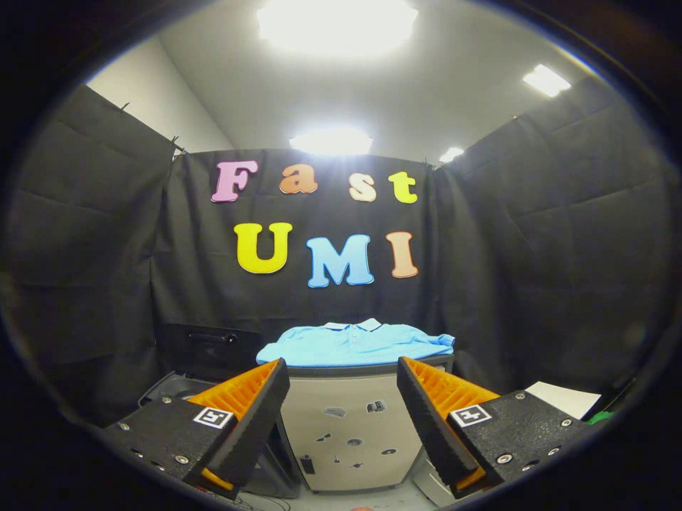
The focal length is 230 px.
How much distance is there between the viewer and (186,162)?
4.010 feet

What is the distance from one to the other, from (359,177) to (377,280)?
2.591 feet

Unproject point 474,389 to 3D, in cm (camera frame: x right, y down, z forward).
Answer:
(6.9, 7.9, 8.7)

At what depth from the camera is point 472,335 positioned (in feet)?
3.241

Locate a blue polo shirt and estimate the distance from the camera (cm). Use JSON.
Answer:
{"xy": [356, 344], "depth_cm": 52.9}

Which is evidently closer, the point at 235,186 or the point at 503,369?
the point at 503,369

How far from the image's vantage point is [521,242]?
0.795 meters

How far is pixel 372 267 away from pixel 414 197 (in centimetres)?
64.4

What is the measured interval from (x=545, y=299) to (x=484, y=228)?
0.524 metres

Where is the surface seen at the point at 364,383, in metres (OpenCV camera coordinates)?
(0.048, 0.304, 0.413)

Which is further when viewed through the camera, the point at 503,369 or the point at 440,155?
the point at 440,155

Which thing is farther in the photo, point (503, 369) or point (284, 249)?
point (284, 249)

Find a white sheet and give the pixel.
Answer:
[562, 399]

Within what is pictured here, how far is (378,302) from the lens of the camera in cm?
126.5

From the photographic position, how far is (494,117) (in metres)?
2.145

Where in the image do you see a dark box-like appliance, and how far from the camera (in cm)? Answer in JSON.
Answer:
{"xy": [210, 348], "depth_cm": 61.8}

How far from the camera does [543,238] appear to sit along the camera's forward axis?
67.8 cm

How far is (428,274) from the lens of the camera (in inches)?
51.95

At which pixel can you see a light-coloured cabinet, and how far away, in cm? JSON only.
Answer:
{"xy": [349, 432], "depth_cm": 41.8}

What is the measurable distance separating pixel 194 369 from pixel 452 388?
85.4 centimetres

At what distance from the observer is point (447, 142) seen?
2988 millimetres
